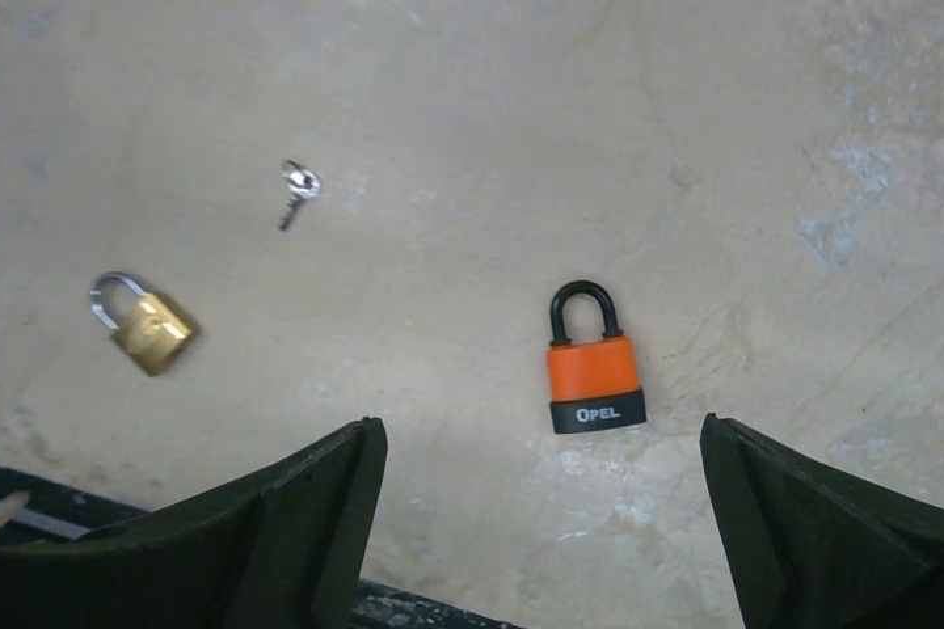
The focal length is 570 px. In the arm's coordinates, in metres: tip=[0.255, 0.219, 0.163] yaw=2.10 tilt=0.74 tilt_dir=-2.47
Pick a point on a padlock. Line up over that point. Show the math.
Padlock: at (597, 402)
Where the gripper would land: (579, 356)
Error right in the image ≈ 0.009 m
Error up in the image ≈ -0.022 m
Image right, in the arm's axes = (cos(yaw), sin(yaw)) = (cos(2.10), sin(2.10)) = (-0.505, 0.863)
Image up, in the arm's axes = (-sin(yaw), cos(yaw)) = (-0.863, -0.505)
Move = error right × image right + error up × image up = 0.009 × (-0.505, 0.863) + (-0.022) × (-0.863, -0.505) = (0.014, 0.019) m
Goal = tip + move = (0.255, 0.219) + (0.014, 0.019) = (0.269, 0.238) m
Length of the move = √(0.014² + 0.019²) = 0.024 m
Lined up already (within 0.02 m)? 0.024 ≥ 0.02, so no
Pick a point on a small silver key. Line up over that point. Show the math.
Small silver key: at (303, 184)
Where the gripper would land: (579, 356)
Error right in the image ≈ -0.145 m
Error up in the image ≈ 0.086 m
Image right, in the arm's axes = (cos(yaw), sin(yaw)) = (cos(2.10), sin(2.10)) = (-0.505, 0.863)
Image up, in the arm's axes = (-sin(yaw), cos(yaw)) = (-0.863, -0.505)
Move = error right × image right + error up × image up = -0.145 × (-0.505, 0.863) + 0.086 × (-0.863, -0.505) = (-0.001, -0.169) m
Goal = tip + move = (0.255, 0.219) + (-0.001, -0.169) = (0.254, 0.050) m
Length of the move = √((-0.001)² + (-0.169)²) = 0.169 m
Lined up already (within 0.02 m)? 0.169 ≥ 0.02, so no
